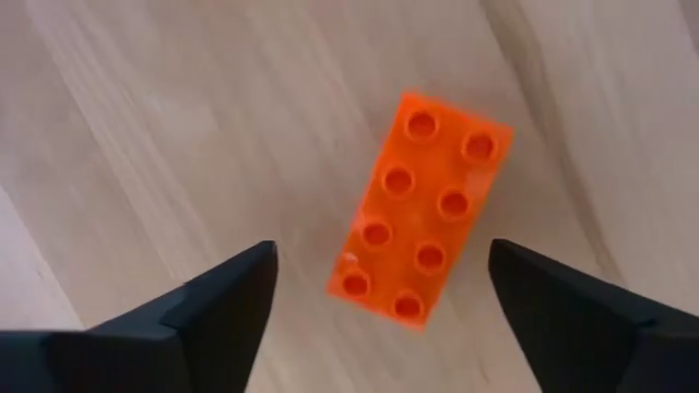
> camera view, up or down, to get the fingers pointed at the orange-red block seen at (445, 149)
up
> Figure out whether the orange-red block lies left or right of the hand.
right
> Depth reading at the orange-red block (cm)? Digits only.
9.5
